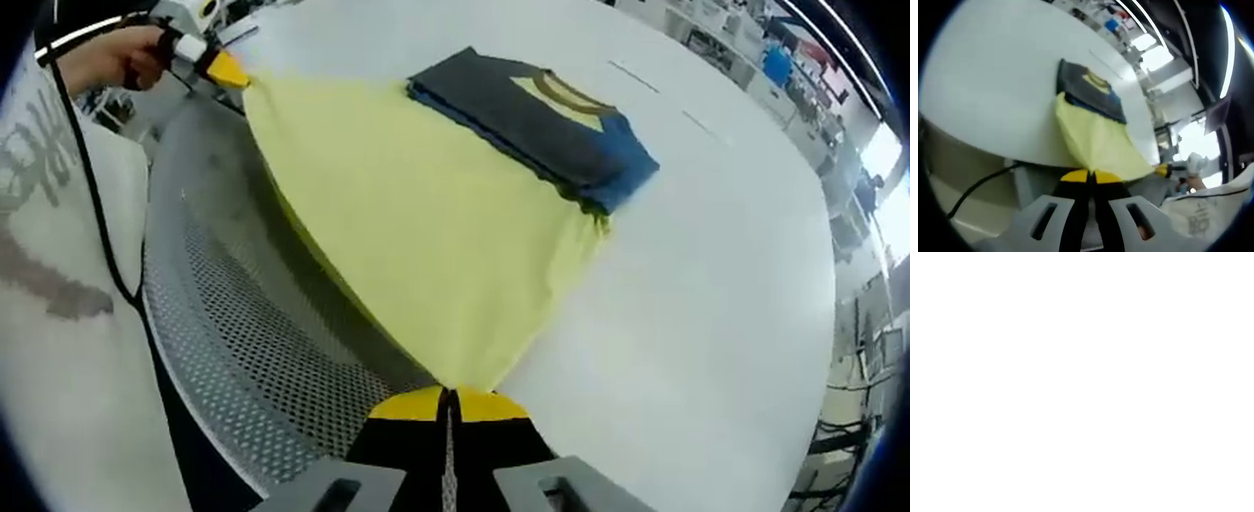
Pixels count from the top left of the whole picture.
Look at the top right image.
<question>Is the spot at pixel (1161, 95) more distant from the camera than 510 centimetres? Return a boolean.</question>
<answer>False</answer>
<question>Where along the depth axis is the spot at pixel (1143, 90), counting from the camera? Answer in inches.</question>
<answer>146.9 inches</answer>
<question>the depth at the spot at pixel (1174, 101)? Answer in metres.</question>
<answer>3.703 metres</answer>
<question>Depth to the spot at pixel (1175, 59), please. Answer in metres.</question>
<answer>3.286 metres</answer>
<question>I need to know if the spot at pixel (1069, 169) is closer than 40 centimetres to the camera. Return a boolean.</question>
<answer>True</answer>
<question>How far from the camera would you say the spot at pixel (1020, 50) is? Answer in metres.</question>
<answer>0.231 metres</answer>
